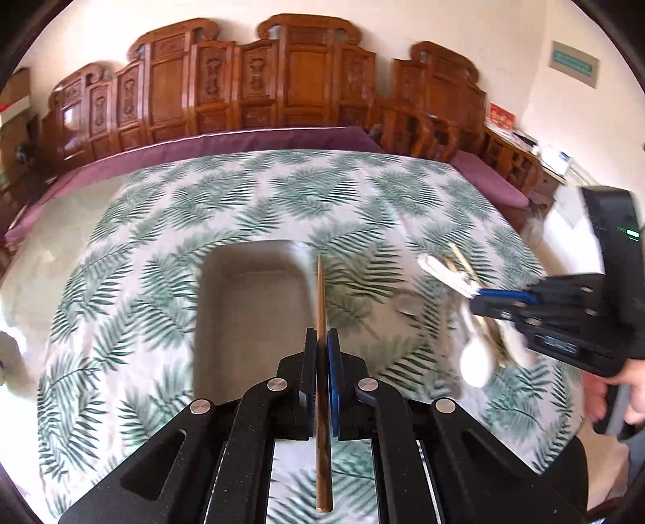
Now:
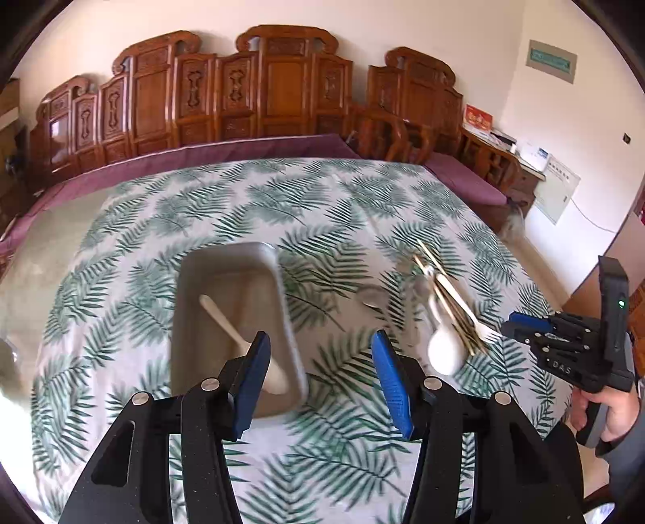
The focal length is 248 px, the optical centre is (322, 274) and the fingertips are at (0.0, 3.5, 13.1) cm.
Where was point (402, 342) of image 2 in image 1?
[436, 352]
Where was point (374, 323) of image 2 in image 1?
[408, 331]
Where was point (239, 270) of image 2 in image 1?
[266, 269]
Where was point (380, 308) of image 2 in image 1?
[415, 315]
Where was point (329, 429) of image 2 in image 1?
[361, 444]
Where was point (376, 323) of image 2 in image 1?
[410, 331]
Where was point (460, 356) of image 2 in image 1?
[492, 367]
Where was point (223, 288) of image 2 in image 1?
[248, 288]
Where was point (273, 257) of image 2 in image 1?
[303, 256]
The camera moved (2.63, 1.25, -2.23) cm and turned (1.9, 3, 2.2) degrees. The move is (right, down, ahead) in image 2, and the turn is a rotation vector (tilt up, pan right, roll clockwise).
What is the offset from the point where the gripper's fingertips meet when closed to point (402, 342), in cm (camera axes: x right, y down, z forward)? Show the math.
Same point in image 1: (436, 352)
Lens distortion: too large to triangulate
Depth by eye ≈ 29.3 cm
Right of the camera ≈ 10.1 cm
Down from the camera ≈ 8.6 cm
From the fingertips = (right, down, depth) − fingertips = (10.1, 8.6, 29.3) − (0.0, 3.5, 13.1) = (10.1, 5.1, 16.2) cm
Between the fingers? no
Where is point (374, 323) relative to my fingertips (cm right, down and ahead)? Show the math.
Same point in image 1: (408, 331)
Lens distortion: too large to triangulate
Depth by eye ≈ 30.9 cm
Right of the camera ≈ 6.8 cm
Down from the camera ≈ 6.3 cm
From the fingertips = (right, down, depth) − fingertips = (6.8, 6.3, 30.9) − (0.0, 3.5, 13.1) = (6.8, 2.8, 17.8) cm
Between the fingers? no
